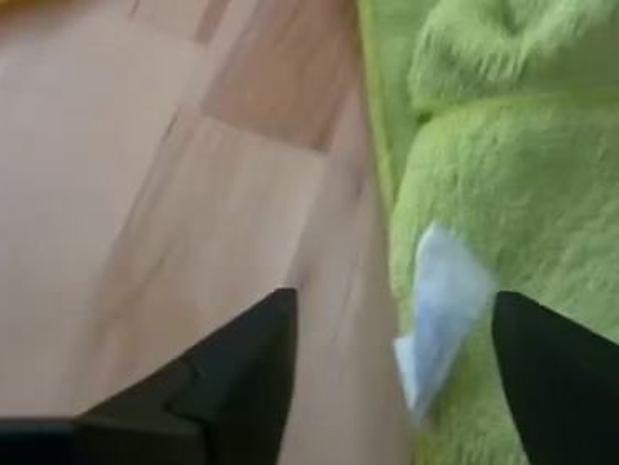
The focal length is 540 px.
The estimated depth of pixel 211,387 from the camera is 6.7 centimeters.
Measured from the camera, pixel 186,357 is 7.6 centimeters away.
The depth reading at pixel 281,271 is 14.2 centimeters.
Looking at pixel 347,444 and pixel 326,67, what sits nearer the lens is pixel 347,444.
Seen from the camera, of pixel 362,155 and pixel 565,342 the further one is pixel 362,155.
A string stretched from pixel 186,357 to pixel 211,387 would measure 1.0 centimeters.
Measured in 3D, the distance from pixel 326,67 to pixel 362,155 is 3.0 centimeters.
